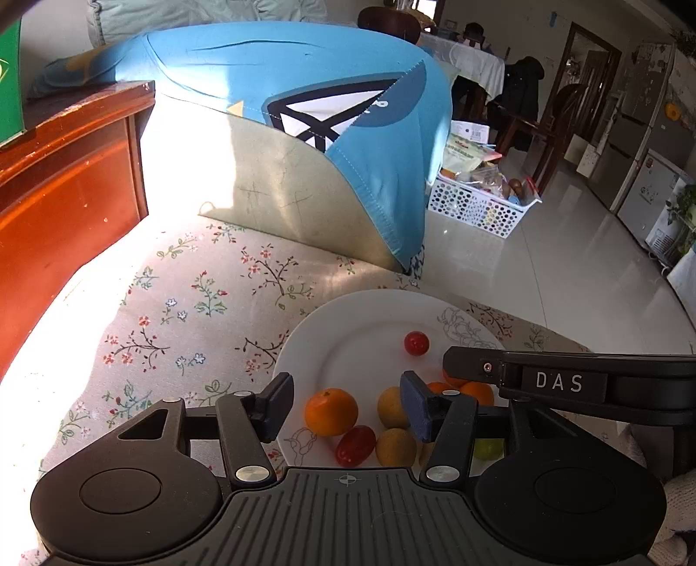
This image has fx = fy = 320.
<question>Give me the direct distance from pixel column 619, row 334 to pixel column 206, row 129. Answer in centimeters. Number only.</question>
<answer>140.0</answer>
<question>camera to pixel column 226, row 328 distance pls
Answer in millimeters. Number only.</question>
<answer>248</answer>
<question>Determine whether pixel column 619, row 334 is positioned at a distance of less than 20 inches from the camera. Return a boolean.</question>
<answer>False</answer>
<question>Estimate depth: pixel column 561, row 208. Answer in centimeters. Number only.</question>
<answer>169.0</answer>
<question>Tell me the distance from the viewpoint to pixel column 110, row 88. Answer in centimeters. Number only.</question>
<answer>21.3</answer>
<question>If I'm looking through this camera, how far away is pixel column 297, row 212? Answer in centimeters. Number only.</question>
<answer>30.8</answer>
